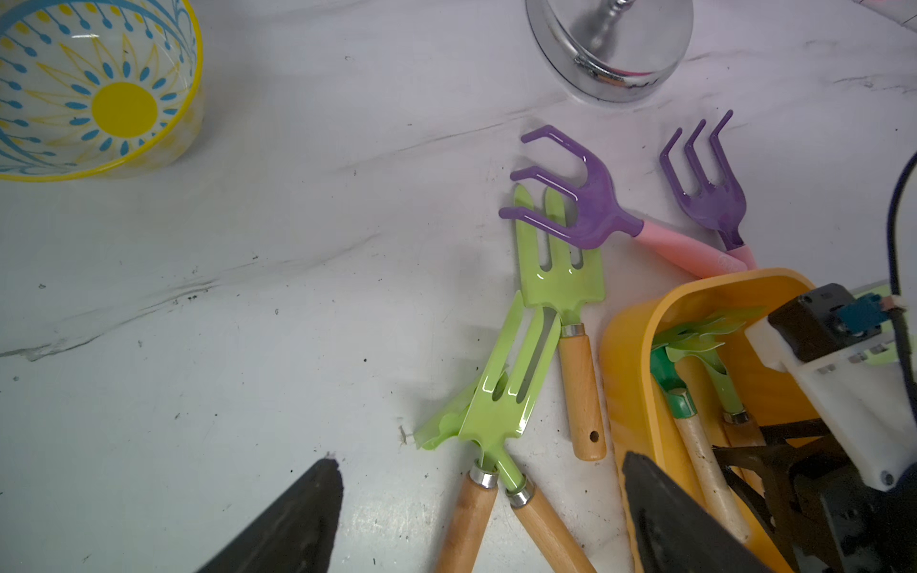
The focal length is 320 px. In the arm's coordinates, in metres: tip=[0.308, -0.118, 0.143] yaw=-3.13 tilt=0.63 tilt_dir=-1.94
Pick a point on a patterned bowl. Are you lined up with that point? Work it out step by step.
Patterned bowl: at (100, 100)
Spot straight below the gripper: (423, 386)
Offset right in the picture ≈ -0.186 m
Offset up in the picture ≈ 0.158 m
Picture right, in the arm's axes = (cos(yaw), sin(yaw)) = (cos(-3.13), sin(-3.13)) = (-1.000, -0.012)
Picture up, in the arm's axes = (-sin(yaw), cos(yaw)) = (0.012, -1.000)
Move = offset right × picture right + offset up × picture up = -0.186 × (-1.000, -0.012) + 0.158 × (0.012, -1.000) = (0.188, -0.156) m
New position = tip + move = (0.308, -0.118) + (0.188, -0.156) = (0.496, -0.274) m
Length of the move = √(0.188² + (-0.156)²) = 0.244 m
Lined up (within 0.02 m)? 0.244 ≥ 0.02, so no
